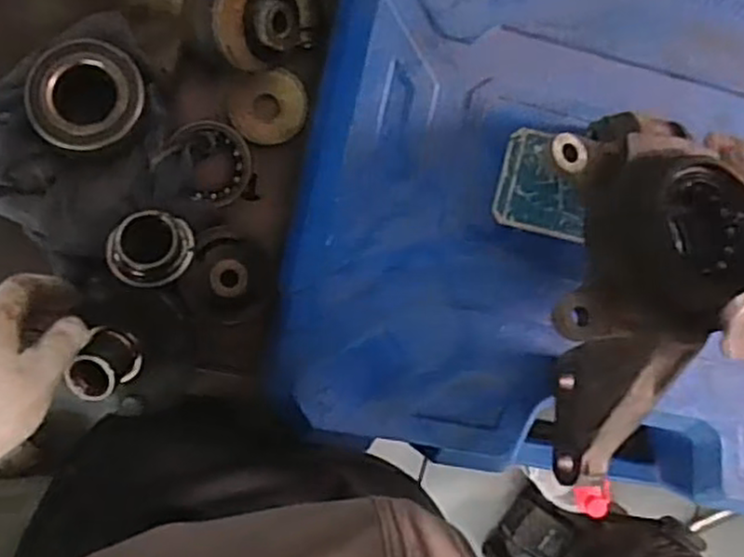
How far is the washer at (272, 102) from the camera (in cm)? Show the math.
Edges: (228, 107), (308, 107)
Real span ≈ 6.5 cm
Span in pixels = 308 - 228 = 80 px
Focal length ≈ 710 px
Distance = focal length · real span / span in pixels = 710 · 6.5 / 80 = 57.7 cm
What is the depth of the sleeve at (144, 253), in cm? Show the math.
Edges: (104, 248), (195, 248)
Real span ≈ 6.5 cm
Span in pixels = 195 - 104 = 91 px
Distance = focal length · real span / span in pixels = 710 · 6.5 / 91 = 50.7 cm
